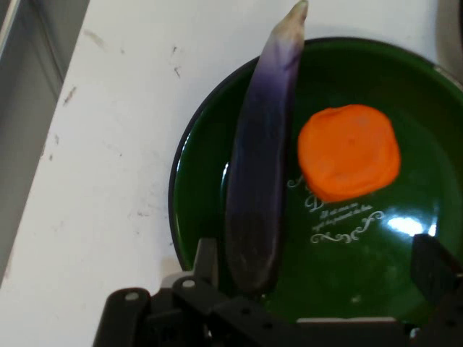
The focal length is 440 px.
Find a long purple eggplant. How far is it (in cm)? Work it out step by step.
Location: (261, 174)
Edges: (245, 292), (275, 27)
Apparent size = √((275 − 245)² + (292 − 27)²) = 267 px
True size ≈ 17.5 cm
Distance = focal length × true size / apparent size = 440 × 17.5 / 267 = 28.8 cm
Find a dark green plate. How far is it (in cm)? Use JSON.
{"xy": [200, 169], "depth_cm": 32.7}
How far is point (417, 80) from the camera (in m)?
0.297
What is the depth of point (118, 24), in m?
0.376
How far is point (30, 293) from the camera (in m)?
0.358
